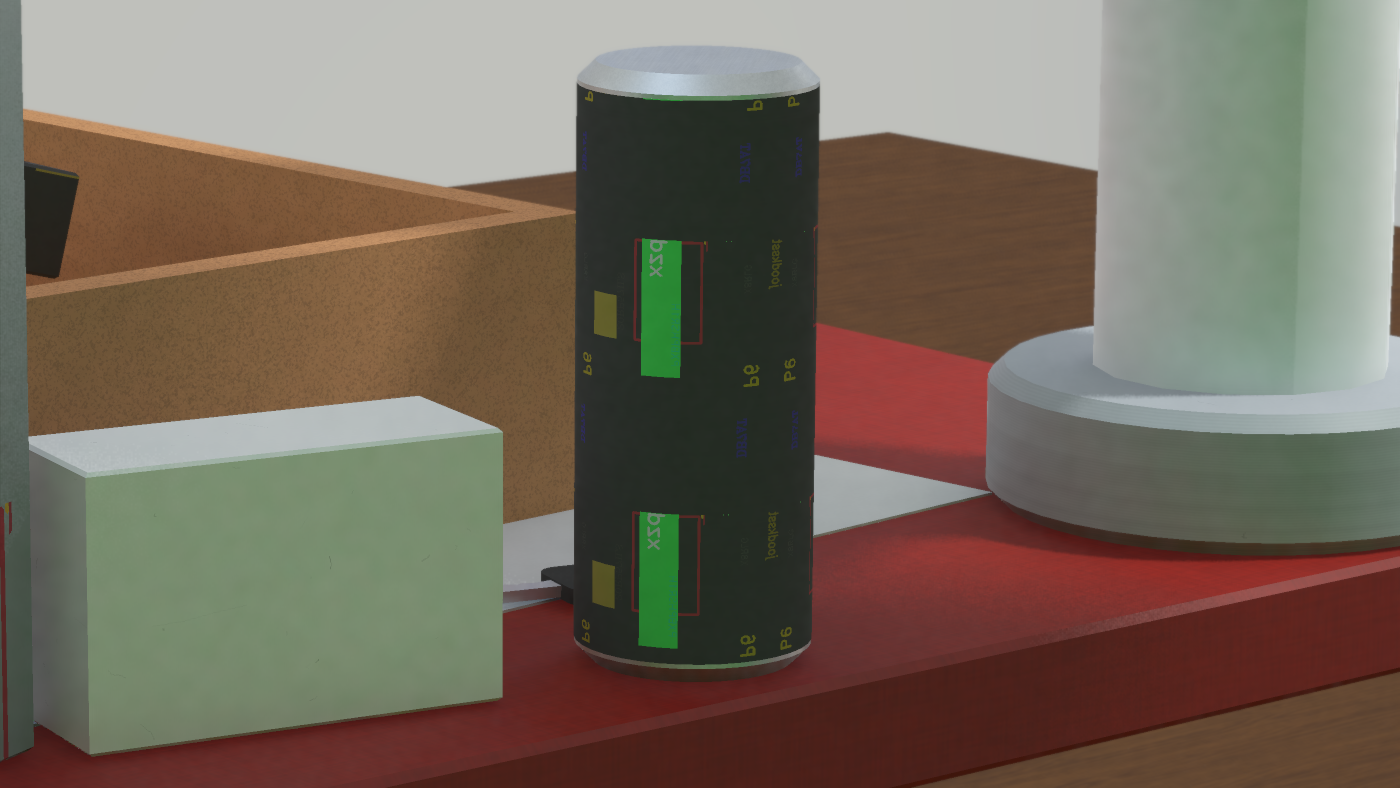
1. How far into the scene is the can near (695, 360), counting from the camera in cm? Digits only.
109.0
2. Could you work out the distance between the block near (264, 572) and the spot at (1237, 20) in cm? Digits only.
30.7
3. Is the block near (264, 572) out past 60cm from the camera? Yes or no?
yes
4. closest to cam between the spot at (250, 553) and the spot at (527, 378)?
spot at (250, 553)
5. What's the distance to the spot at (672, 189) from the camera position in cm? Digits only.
108.3
